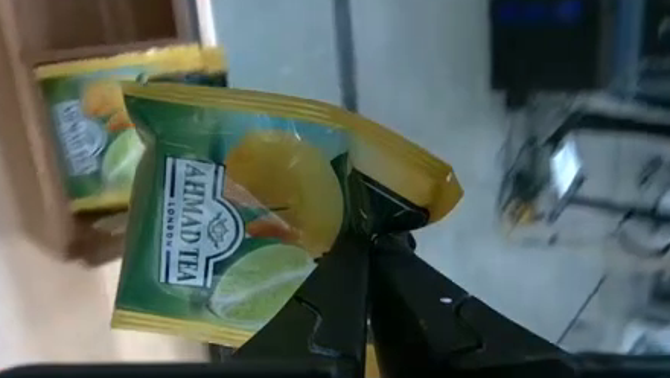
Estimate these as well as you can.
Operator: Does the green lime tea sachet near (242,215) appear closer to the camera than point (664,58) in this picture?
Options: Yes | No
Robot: Yes
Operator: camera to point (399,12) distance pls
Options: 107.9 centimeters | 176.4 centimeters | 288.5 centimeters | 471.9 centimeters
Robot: 176.4 centimeters
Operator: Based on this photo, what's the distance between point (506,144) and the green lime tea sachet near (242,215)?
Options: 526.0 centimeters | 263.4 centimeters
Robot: 263.4 centimeters
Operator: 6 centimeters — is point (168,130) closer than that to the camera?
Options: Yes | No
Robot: No
